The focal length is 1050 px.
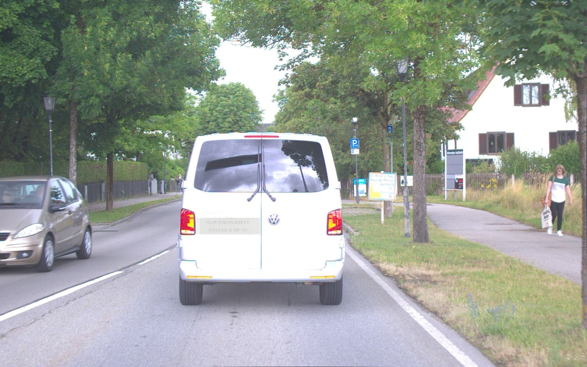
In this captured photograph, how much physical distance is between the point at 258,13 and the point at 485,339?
12273 millimetres

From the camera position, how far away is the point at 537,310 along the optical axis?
37.2 feet

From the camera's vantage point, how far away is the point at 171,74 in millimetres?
34384

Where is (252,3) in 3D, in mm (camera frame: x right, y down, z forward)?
(-712, -3208, 19202)

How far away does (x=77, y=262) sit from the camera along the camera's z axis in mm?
19196

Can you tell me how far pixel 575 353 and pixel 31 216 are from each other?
1114 centimetres

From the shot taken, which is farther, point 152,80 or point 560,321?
point 152,80

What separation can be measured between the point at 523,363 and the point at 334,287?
2.88m

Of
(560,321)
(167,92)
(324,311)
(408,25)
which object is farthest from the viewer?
(167,92)

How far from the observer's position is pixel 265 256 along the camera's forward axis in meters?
10.9

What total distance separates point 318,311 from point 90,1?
2256 centimetres

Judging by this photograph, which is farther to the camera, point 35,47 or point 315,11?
point 35,47

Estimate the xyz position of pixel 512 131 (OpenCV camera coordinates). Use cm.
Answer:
(1256, -271, 5946)

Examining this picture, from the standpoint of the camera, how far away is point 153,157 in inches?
3038

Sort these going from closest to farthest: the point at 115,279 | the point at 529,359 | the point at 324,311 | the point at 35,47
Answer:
the point at 529,359 < the point at 324,311 < the point at 115,279 < the point at 35,47

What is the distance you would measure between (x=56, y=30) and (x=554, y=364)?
2788 cm

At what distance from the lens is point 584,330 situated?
9.33m

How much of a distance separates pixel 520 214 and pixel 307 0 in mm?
16536

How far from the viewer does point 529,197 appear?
34.9 meters

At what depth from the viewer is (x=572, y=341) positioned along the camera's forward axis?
29.5ft

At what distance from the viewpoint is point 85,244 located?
19.3 meters

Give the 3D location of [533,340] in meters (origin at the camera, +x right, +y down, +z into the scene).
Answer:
(2.08, 1.37, 9.00)

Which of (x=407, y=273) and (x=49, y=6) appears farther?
(x=49, y=6)
